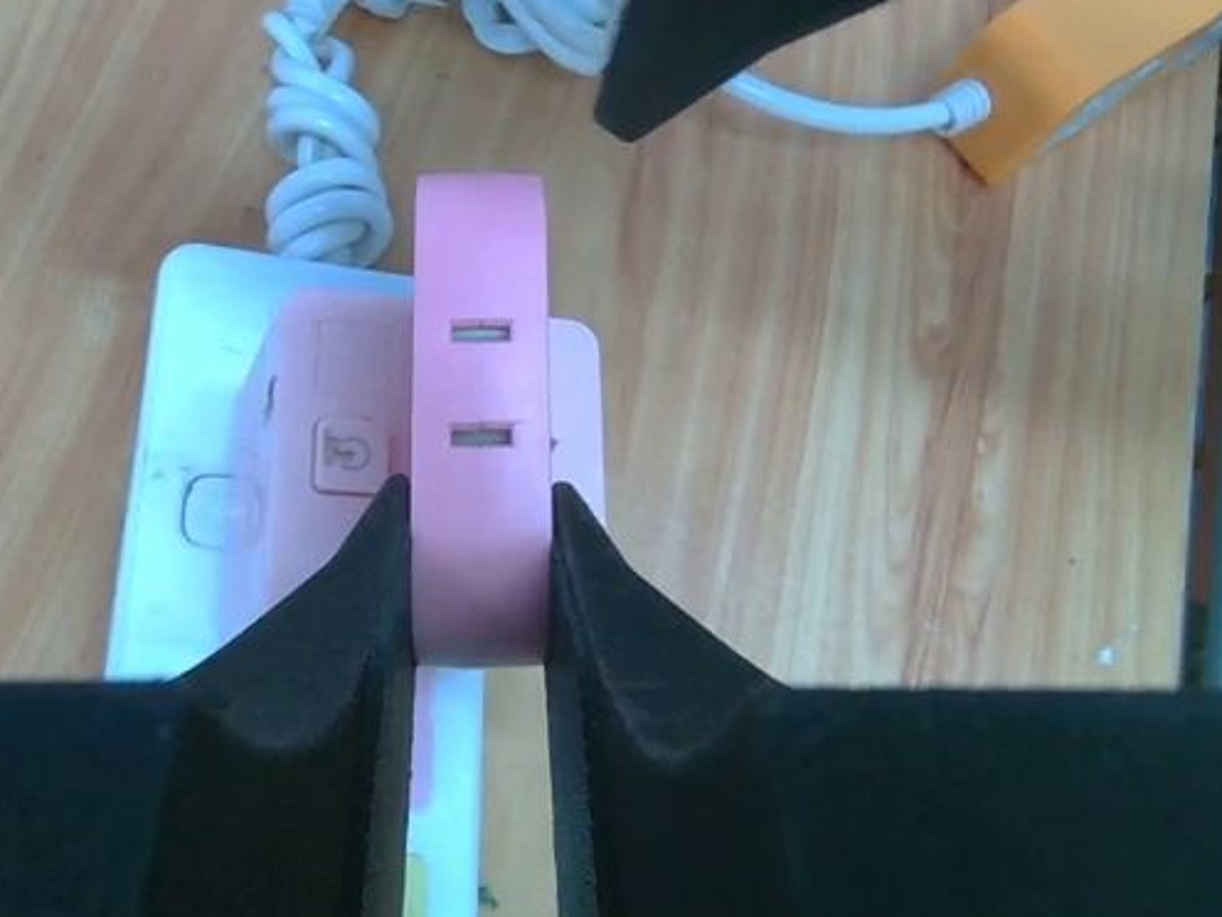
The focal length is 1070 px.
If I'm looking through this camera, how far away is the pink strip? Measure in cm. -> roughly 12.6 cm
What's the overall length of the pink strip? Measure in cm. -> roughly 5.8 cm
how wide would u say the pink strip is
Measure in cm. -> roughly 1.6 cm
